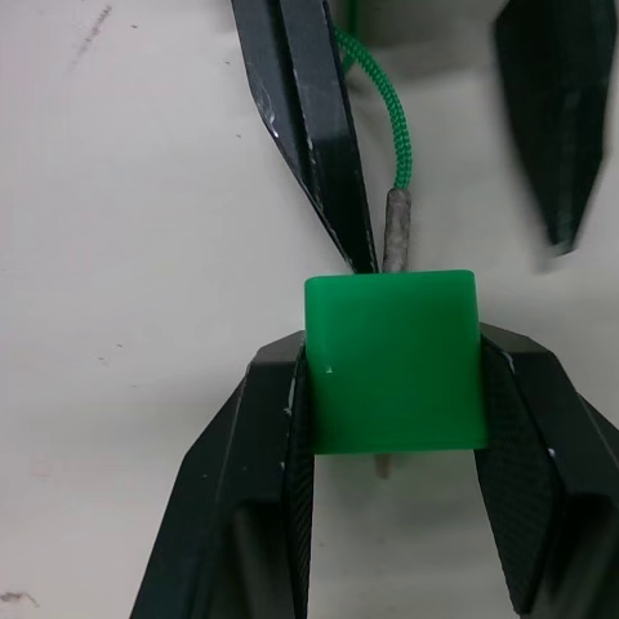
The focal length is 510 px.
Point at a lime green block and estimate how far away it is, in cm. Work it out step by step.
Position in the image: (392, 338)
Edges: (390, 273), (398, 450)
Size in pixels = sqrt((398 - 390)**2 + (450 - 273)**2) = 177 px
Physical size ~ 2.8 cm
Depth = focal length * physical size / size in pixels = 510 * 2.8 / 177 = 8.1 cm
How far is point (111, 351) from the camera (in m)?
0.113
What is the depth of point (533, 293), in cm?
11.1
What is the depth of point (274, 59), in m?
0.089
